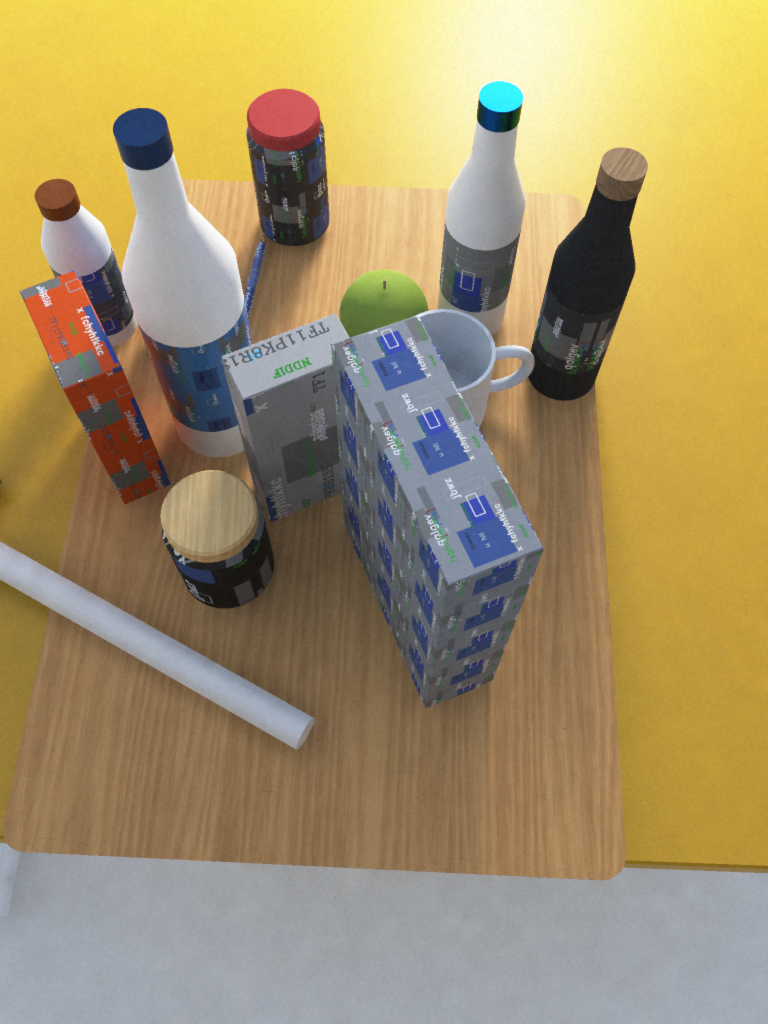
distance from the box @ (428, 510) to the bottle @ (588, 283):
27.6 centimeters
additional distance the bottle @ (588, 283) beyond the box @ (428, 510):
18.6 centimeters
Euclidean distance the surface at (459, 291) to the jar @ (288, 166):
17.7 centimeters
